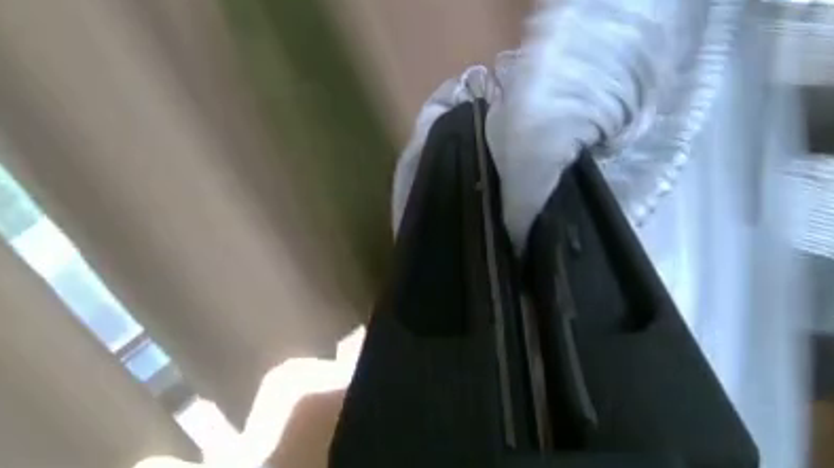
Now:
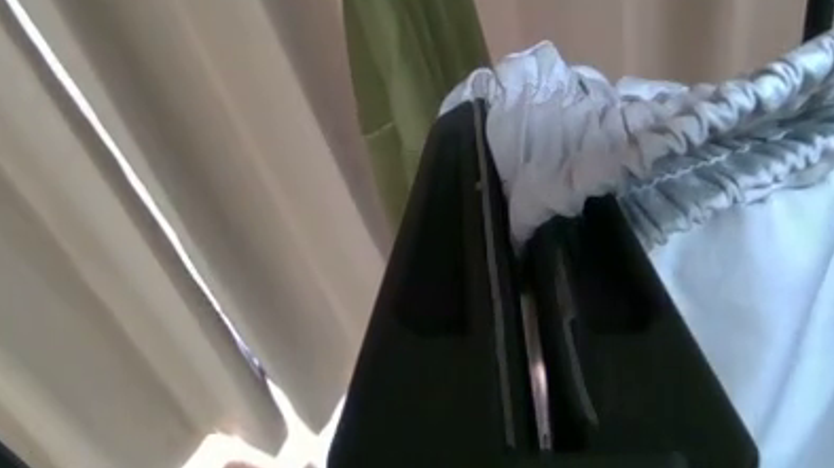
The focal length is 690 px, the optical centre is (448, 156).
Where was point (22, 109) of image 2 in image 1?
out of view
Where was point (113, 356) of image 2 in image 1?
[23, 400]
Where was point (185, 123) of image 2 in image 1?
[67, 150]
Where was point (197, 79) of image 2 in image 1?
[74, 104]
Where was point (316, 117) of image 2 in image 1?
[198, 126]
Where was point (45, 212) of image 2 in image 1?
out of view
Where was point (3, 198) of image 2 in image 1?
out of view
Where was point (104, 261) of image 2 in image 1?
[2, 301]
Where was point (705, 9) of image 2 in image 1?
out of view
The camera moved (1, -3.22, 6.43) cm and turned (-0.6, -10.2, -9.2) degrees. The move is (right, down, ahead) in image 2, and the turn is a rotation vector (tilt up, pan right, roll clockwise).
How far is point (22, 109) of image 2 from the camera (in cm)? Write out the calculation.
Match in image 1: out of view, so can't triangulate
Depth ≈ 58.7 cm
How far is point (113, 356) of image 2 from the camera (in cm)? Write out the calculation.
Match in image 1: (23, 400)
Lens distortion: small
Corrected for the turn = (23, 400) rotated by (0.6, 10.2, 9.2) degrees = (149, 315)
Shift in y = 315 - 356 = -41 px
Pixels from centre = 315 - 156 = 159 px
Depth = (focal length · move down - pixels from centre · move ahead) / shift = (690 · (-3.22) - 159 · 6.43) / (-41) = (-2221.8 - 1022.37) / (-41) = -3244.17 / (-41) = 79.1 cm
